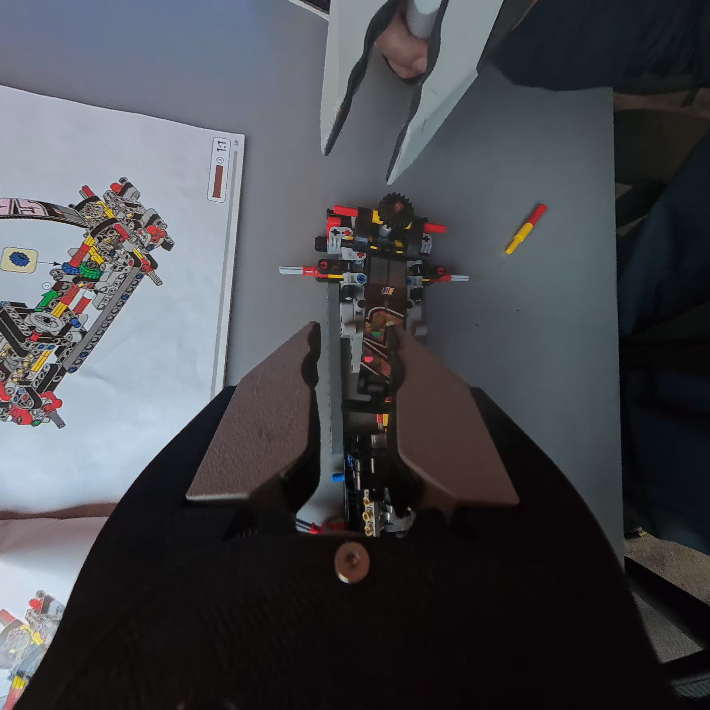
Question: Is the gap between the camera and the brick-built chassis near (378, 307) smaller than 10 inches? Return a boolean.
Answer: true

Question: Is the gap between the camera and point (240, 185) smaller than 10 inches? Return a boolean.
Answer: true

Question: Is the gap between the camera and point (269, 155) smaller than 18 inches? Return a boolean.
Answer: true

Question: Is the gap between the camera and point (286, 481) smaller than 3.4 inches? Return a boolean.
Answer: true

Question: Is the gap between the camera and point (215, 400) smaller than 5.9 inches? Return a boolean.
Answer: true

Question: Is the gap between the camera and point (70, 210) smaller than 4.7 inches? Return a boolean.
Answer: false

